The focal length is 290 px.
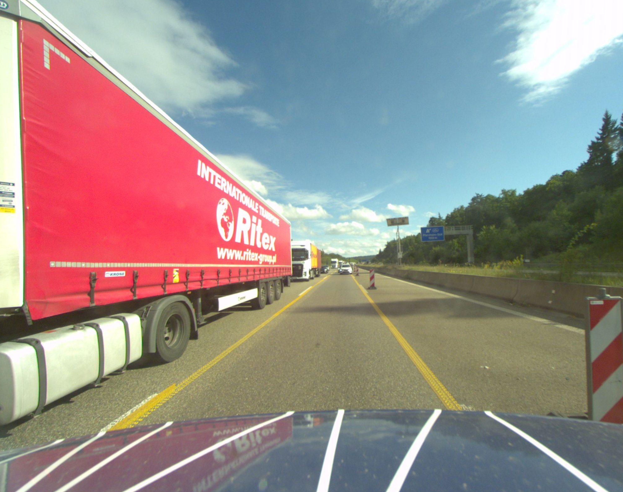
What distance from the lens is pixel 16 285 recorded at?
278 centimetres

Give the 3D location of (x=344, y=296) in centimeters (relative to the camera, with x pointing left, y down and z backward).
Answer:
(-171, 256, -1407)

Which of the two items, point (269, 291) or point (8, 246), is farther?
point (269, 291)

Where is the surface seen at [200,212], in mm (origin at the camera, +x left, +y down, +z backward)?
(2156, -639, -5995)

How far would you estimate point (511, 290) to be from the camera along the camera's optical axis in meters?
9.67

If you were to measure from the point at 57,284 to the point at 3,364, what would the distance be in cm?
78

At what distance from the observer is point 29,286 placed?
2845mm

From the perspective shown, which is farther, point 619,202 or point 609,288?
point 619,202

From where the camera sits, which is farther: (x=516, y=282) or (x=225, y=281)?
(x=516, y=282)

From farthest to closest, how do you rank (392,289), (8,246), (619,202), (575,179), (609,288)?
(575,179) > (619,202) > (392,289) > (609,288) > (8,246)

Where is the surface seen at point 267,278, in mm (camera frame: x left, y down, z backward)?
(1589, 1255, -10977)

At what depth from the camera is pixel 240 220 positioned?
8.30 m

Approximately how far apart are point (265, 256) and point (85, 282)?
23.9ft

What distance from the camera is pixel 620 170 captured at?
189 ft

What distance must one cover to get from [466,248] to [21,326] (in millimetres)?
74802

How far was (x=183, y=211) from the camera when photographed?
542 cm

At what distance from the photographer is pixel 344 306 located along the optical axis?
433 inches

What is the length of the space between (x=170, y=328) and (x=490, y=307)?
9.45 metres

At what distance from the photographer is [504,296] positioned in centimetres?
1005

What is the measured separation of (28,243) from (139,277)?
1484 mm

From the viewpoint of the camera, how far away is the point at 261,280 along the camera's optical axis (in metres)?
10.2

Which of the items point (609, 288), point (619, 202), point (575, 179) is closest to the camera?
point (609, 288)

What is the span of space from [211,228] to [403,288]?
1330 centimetres
